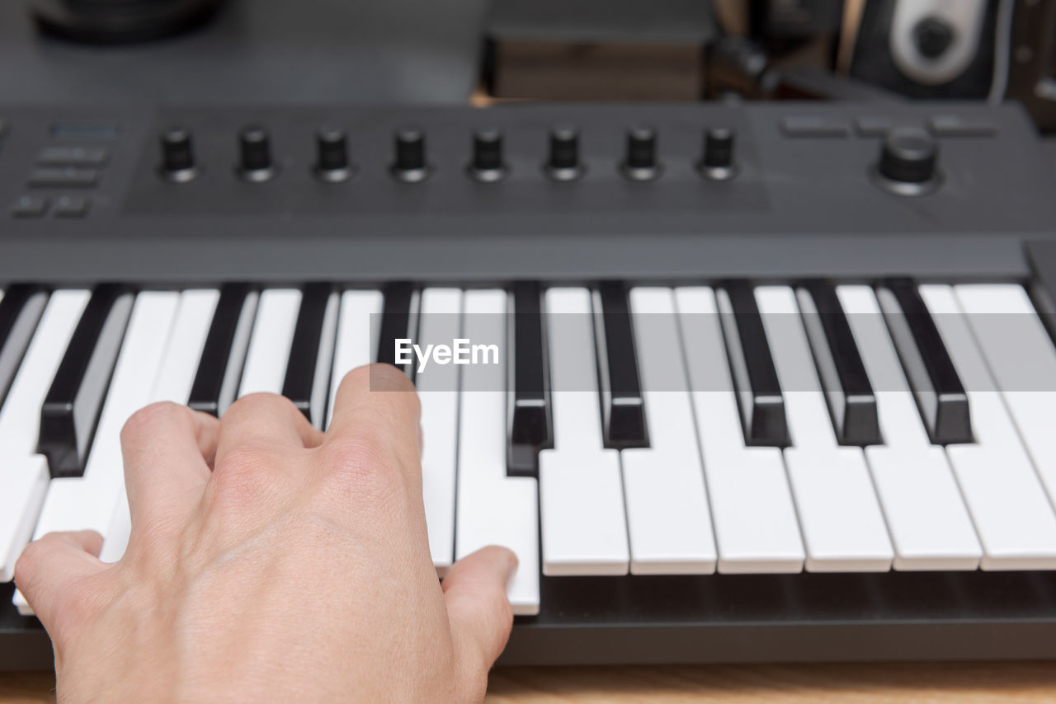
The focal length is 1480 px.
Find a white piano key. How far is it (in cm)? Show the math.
Position in the image: (487, 462)
Opposite edges: (471, 290), (516, 613)
Size in pixels = sqrt((516 - 471)**2 + (613 - 290)**2) = 326 px
True size ~ 9.8 cm
Depth = focal length * true size / size in pixels = 1480 * 9.8 / 326 = 44.5 cm
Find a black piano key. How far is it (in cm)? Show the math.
Position in the image: (528, 382)
Opposite edges: (526, 281), (528, 475)
Size in pixels = sqrt((528 - 526)**2 + (475 - 281)**2) = 194 px
True size ~ 6.1 cm
Depth = focal length * true size / size in pixels = 1480 * 6.1 / 194 = 46.5 cm
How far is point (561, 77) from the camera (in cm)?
66.0
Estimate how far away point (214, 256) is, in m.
0.51
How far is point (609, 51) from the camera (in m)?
0.65
